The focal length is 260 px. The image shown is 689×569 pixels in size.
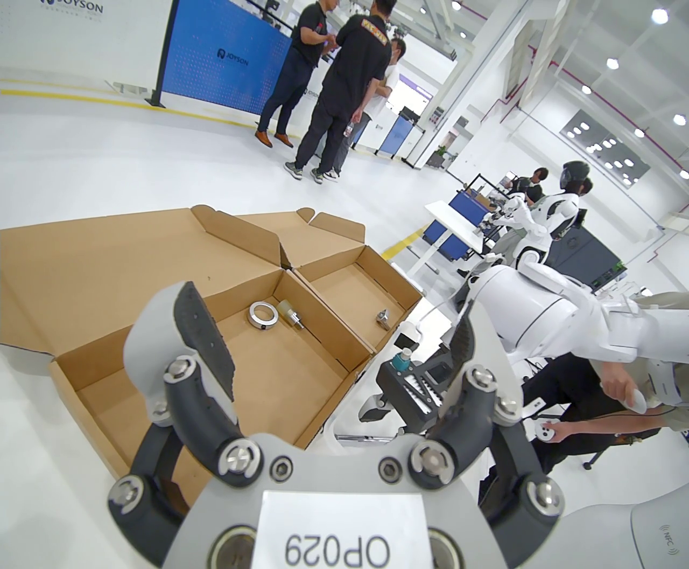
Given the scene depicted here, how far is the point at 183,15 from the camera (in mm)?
1925

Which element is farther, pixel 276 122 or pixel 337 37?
pixel 276 122

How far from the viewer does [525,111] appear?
17.270ft

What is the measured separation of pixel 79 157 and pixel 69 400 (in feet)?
6.23

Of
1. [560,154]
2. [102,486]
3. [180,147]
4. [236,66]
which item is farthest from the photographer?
[560,154]

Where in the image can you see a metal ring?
[264,313]

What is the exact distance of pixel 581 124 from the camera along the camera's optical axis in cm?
483.6

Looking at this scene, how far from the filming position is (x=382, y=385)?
261 millimetres

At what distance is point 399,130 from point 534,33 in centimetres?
285.1

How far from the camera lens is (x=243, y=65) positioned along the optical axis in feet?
8.48

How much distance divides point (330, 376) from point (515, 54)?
23.626 feet

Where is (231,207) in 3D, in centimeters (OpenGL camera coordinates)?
(-71.2, 56.5, -175.9)

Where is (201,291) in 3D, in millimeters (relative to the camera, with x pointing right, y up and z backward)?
(-177, -3, -339)

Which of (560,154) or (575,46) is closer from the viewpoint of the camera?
(575,46)

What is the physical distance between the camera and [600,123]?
460.6 centimetres

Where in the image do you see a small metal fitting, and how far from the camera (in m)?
[382,318], 0.590 m

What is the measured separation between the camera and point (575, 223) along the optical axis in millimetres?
1937

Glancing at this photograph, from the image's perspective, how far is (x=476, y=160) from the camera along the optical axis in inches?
235.97

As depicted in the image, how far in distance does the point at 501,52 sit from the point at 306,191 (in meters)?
4.53
